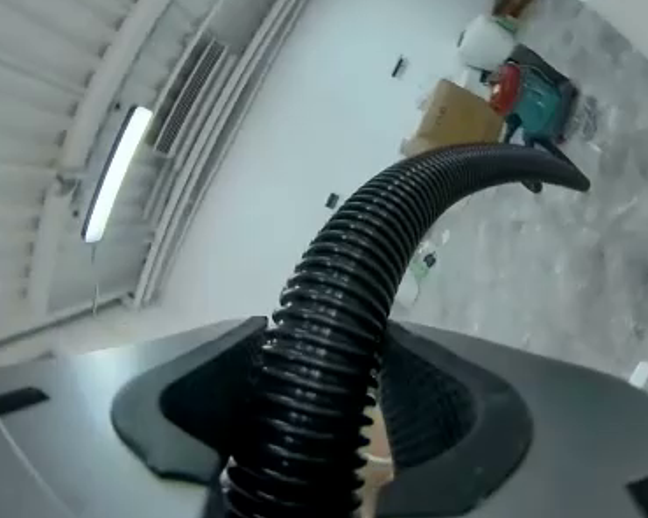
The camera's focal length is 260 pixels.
**Question:** So how far is pixel 476,246 from pixel 187,273 (m)?
**Answer:** Roughly 3.14m

**Question:** Depth of pixel 476,246 from the viewer (m)?
**Answer:** Roughly 1.67m

**Question:** Need depth of pixel 285,260 from the camera. (in m)
**Answer:** Roughly 3.05m

**Question:** Say the depth of pixel 187,273. (in m)
**Answer:** Roughly 3.19m

